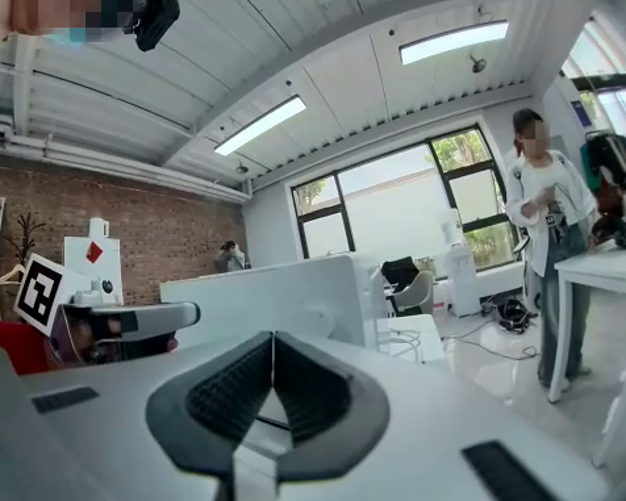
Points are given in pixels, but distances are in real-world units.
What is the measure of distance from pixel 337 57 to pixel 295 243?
8.868 ft

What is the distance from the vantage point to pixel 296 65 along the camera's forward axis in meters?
1.28

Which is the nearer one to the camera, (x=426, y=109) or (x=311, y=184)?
(x=426, y=109)

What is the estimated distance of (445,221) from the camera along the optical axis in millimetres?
2256

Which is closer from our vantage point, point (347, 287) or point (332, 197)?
point (347, 287)

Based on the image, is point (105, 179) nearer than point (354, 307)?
No

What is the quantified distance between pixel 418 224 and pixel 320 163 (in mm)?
1842

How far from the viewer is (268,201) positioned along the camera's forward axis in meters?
3.61

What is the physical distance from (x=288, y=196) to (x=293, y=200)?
15.9 cm

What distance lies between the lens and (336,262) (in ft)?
0.72

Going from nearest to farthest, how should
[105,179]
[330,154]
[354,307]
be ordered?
[354,307] < [105,179] < [330,154]

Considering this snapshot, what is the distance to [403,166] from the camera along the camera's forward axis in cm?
296.6

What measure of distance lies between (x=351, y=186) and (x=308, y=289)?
3325 mm

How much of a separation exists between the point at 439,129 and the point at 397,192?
1.20 metres

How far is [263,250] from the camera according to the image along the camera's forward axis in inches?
144.53

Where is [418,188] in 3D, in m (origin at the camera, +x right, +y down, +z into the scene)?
(1.650, -0.913, 2.886)

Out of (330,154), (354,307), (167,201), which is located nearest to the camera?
(354,307)

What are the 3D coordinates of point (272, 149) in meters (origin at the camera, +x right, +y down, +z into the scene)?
(-0.585, -1.581, 2.813)

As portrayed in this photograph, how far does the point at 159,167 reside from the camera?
1.99 m

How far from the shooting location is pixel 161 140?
183.3 cm

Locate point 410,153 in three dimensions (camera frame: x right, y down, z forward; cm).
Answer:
(161.4, -150.7, 290.2)

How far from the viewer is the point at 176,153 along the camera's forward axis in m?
1.92

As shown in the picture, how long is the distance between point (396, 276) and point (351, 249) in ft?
3.03
